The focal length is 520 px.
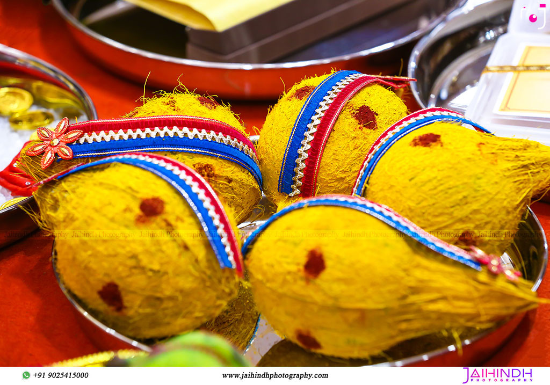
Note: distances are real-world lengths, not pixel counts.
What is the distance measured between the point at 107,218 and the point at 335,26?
793 mm

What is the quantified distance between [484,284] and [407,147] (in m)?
0.15

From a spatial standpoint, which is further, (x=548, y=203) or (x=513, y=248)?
(x=548, y=203)

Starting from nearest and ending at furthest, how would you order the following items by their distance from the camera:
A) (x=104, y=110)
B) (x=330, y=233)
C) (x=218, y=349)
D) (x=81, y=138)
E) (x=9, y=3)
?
(x=218, y=349) < (x=330, y=233) < (x=81, y=138) < (x=104, y=110) < (x=9, y=3)

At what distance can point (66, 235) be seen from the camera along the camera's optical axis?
45 centimetres

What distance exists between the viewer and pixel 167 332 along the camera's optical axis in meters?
0.45

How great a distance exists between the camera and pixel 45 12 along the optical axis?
46.9 inches

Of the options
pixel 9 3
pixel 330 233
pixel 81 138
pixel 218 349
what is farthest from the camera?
pixel 9 3

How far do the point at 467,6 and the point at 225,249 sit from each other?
2.79 feet

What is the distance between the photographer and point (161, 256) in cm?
43

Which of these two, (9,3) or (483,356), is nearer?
(483,356)

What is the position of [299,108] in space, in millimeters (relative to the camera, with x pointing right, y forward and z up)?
(28, 571, 93)

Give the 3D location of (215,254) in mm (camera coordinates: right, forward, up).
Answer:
(-50, 434, -52)

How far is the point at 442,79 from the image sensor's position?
1.00m

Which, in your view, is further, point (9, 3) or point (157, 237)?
point (9, 3)

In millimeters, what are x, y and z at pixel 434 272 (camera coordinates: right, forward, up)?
(125, 403, -63)

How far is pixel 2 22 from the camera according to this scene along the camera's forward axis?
44.9 inches

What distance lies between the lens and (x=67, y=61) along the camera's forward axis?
1.05 meters

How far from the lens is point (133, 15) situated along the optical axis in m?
1.16

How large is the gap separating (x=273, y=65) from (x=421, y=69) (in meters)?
0.28

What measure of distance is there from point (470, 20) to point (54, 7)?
0.86 meters

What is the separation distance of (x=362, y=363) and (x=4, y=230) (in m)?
0.48

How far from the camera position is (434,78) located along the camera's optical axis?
988 millimetres
